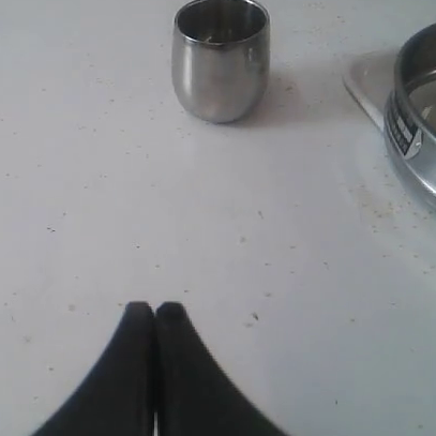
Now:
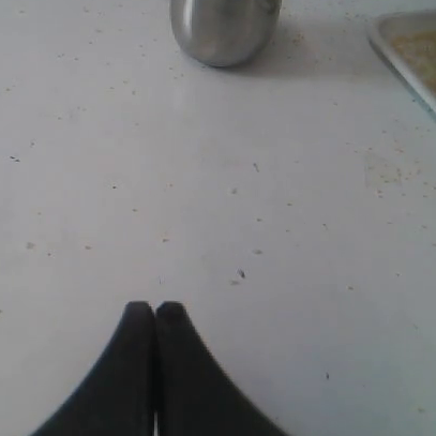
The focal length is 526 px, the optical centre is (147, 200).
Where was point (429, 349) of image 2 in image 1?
[424, 370]
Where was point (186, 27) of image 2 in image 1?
[188, 94]
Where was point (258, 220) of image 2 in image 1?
[266, 264]
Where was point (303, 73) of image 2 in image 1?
[298, 119]
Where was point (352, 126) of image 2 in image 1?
[345, 167]
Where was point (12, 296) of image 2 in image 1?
[60, 354]
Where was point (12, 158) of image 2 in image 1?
[48, 229]
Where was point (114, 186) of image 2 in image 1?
[137, 246]
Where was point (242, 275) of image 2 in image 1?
[256, 318]
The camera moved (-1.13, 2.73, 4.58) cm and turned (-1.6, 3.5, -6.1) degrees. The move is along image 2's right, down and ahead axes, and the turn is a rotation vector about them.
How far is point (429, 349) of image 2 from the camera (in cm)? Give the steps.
In image 1: (424, 370)
Lens distortion: small
Without the rotation = (424, 370) rotated by (1.6, -3.5, 6.1) degrees = (364, 375)
Parallax in x = 364 - 429 = -65 px
Pixels from centre = 364 - 147 = 217 px
Depth = (focal length * move right - pixels from centre * move ahead) / parallax = (526 * (-1.13) - 217 * 4.58) / (-65) = (-594.38 - 993.86) / (-65) = -1588.24 / (-65) = 24.4 cm
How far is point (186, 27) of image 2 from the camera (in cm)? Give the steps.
In image 1: (188, 94)
Lens distortion: small
Without the rotation = (188, 94) rotated by (1.6, -3.5, 6.1) degrees = (168, 82)
Parallax in y = 82 - 27 = 55 px
Pixels from centre = 82 - 200 = -118 px
Depth = (focal length * move down - pixels from centre * move ahead) / parallax = (526 * 2.73 - (-118) * 4.58) / 55 = (1435.98 - (-540.44)) / 55 = 1976.42 / 55 = 35.9 cm
